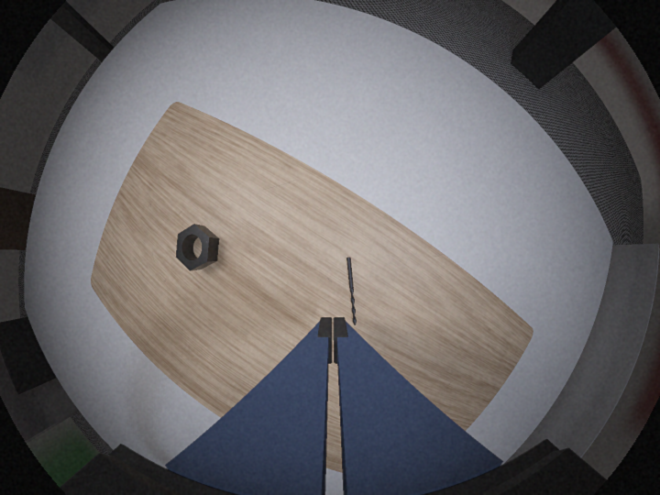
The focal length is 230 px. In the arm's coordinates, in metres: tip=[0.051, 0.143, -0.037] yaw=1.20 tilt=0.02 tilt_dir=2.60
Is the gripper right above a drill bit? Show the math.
Drill bit: at (351, 288)
Where the gripper would land: (332, 306)
Error right in the image ≈ 0.017 m
Error up in the image ≈ 0.017 m
Image right, in the arm's axes = (cos(yaw), sin(yaw)) = (cos(1.20), sin(1.20)) = (0.362, 0.932)
Image up, in the arm's axes = (-sin(yaw), cos(yaw)) = (-0.932, 0.362)
Move = error right × image right + error up × image up = 0.017 × (0.362, 0.932) + 0.017 × (-0.932, 0.362) = (-0.010, 0.022) m
New position = tip + move = (0.051, 0.143) + (-0.010, 0.022) = (0.041, 0.165) m
Distance to move = √((-0.010)² + 0.022²) = 0.024 m
Lined up (within 0.02 m)? 0.024 ≥ 0.02, so no
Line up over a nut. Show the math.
Nut: at (188, 247)
Where the gripper would land: (332, 306)
Error right in the image ≈ -0.142 m
Error up in the image ≈ 0.055 m
Image right, in the arm's axes = (cos(yaw), sin(yaw)) = (cos(1.20), sin(1.20)) = (0.362, 0.932)
Image up, in the arm's axes = (-sin(yaw), cos(yaw)) = (-0.932, 0.362)
Move = error right × image right + error up × image up = -0.142 × (0.362, 0.932) + 0.055 × (-0.932, 0.362) = (-0.103, -0.112) m
New position = tip + move = (0.051, 0.143) + (-0.103, -0.112) = (-0.052, 0.031) m
Distance to move = √((-0.103)² + (-0.112)²) = 0.152 m
Lined up before moving (within 0.02 m)? 0.152 ≥ 0.02, so no
